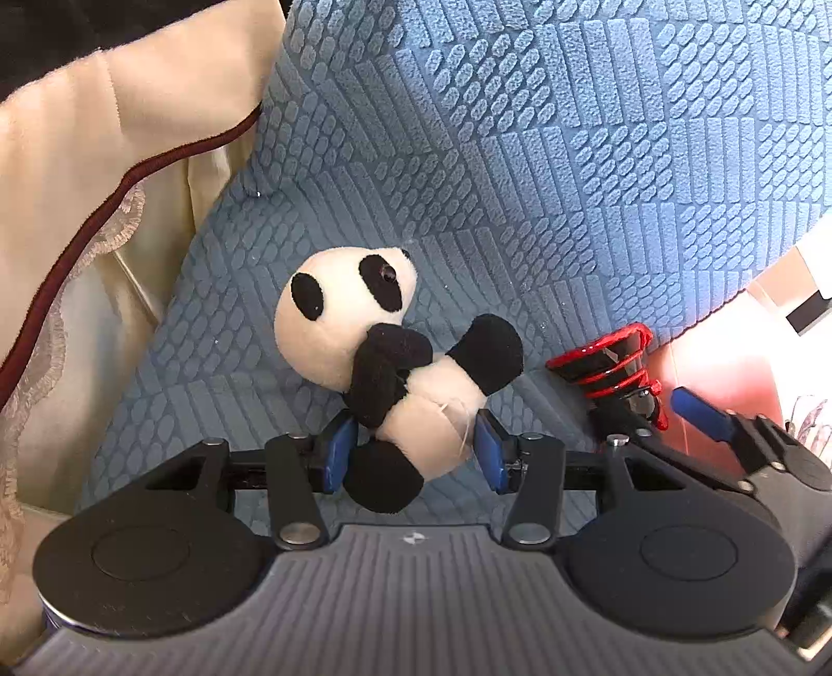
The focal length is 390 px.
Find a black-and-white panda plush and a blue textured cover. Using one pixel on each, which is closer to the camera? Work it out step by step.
Black-and-white panda plush: pixel (342, 308), depth ≈ 13.3 cm
Blue textured cover: pixel (576, 172), depth ≈ 21.2 cm
Depths: 13.3 < 21.2
Answer: black-and-white panda plush
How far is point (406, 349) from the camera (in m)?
0.132
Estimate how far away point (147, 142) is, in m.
0.133
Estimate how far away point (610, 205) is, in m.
0.223
